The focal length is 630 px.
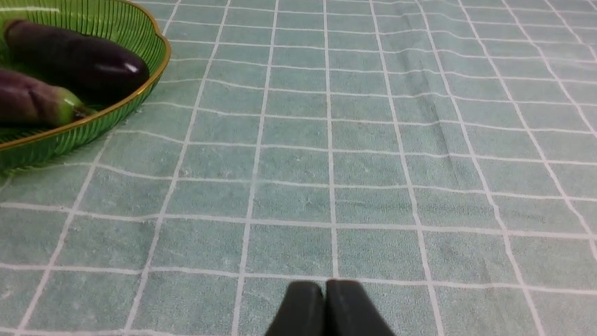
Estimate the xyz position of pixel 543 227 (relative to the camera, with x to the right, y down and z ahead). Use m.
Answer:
(0.139, 0.034, 0.356)

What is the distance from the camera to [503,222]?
0.357 metres

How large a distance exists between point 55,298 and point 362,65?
12.32 inches

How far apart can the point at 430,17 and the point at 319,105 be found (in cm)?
20.8

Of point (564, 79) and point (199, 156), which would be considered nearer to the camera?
point (199, 156)

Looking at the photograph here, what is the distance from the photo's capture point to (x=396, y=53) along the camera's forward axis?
21.17 inches

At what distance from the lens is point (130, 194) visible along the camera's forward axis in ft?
1.187

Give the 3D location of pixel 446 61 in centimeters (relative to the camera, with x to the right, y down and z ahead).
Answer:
(12.4, -8.9, 52.5)

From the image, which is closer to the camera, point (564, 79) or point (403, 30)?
point (564, 79)

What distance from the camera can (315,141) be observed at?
1.374 feet

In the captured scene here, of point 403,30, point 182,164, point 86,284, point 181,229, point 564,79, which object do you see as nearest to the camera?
point 86,284

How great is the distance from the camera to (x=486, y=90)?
0.489 m

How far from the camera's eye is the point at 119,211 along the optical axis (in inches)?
13.72

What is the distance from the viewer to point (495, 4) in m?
0.646

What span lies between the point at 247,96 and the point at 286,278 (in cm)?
18.9

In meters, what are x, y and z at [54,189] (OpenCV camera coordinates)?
(-0.139, 0.012, 0.361)

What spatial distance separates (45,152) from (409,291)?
0.216m

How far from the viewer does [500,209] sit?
367mm

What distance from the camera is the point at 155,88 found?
1.515ft

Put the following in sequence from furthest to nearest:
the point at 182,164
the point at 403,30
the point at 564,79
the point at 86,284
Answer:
the point at 403,30, the point at 564,79, the point at 182,164, the point at 86,284

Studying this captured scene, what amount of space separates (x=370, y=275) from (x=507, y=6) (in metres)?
0.432

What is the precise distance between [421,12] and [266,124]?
0.866 feet

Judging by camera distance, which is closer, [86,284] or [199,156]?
[86,284]
